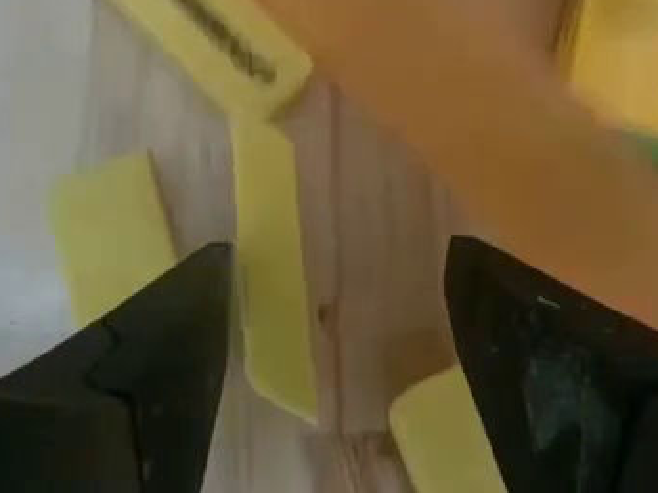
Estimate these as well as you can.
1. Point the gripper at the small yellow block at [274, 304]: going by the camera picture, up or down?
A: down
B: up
A
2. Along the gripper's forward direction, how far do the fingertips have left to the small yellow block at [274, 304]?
0.9 centimetres
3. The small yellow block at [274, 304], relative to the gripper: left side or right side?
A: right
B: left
B
